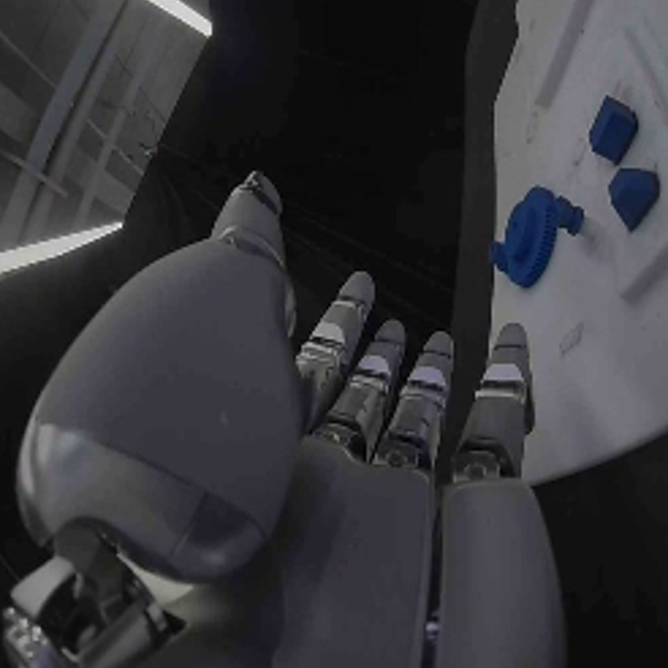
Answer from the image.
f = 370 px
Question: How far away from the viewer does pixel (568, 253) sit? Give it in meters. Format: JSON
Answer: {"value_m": 0.188}

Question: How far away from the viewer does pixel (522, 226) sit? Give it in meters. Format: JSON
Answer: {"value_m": 0.214}

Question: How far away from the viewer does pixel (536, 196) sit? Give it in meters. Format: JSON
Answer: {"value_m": 0.207}

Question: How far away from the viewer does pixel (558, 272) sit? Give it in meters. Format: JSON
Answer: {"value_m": 0.195}

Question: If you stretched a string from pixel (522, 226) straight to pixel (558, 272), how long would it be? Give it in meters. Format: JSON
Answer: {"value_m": 0.033}

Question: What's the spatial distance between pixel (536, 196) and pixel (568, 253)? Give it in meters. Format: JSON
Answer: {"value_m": 0.037}

